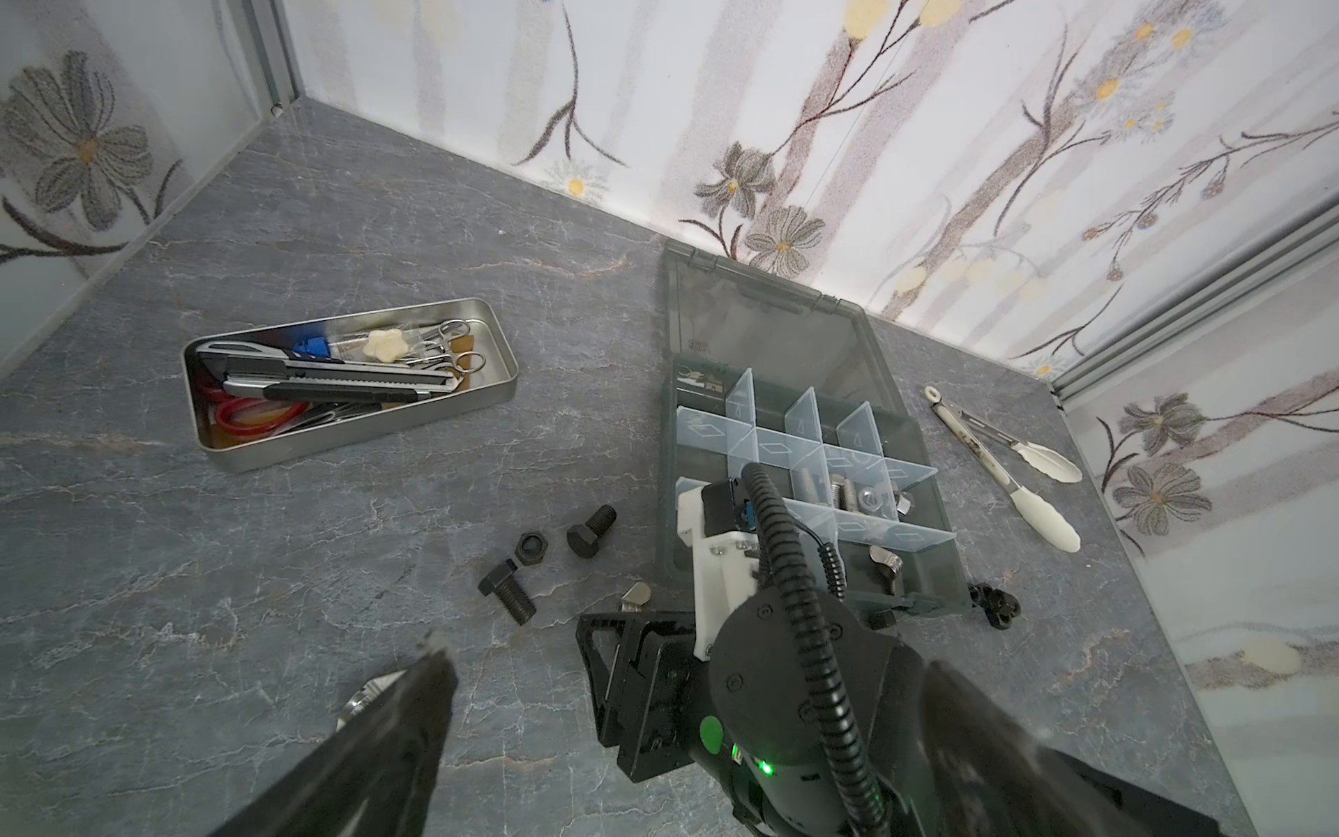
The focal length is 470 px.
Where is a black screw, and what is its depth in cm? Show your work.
Position in the image: (499, 582)
Endpoints: (491, 571), (534, 613)
Apparent span = √((534 − 491)² + (613 − 571)²) = 60 px
Physical span ≈ 4.0 cm
Distance = focal length × physical span / apparent span = 470 × 4.0 / 60 = 31.3 cm
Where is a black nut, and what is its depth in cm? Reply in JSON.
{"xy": [532, 545], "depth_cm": 35.0}
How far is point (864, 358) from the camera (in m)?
0.627
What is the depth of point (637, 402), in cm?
45.7
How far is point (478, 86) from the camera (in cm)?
51.1
